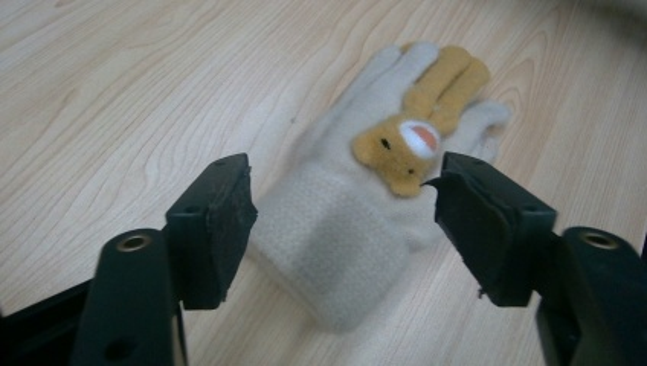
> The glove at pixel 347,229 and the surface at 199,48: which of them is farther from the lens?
The surface at 199,48.
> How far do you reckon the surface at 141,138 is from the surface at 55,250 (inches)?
2.9 inches.
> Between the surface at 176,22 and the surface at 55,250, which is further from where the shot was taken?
The surface at 176,22.
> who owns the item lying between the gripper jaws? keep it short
can't tell from the photo
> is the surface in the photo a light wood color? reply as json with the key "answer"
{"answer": "yes"}
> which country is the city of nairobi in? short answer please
kenya
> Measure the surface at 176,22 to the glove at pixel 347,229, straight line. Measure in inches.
7.8 inches.
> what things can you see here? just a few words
a knitted glove, wooden surface, black gripper jaws
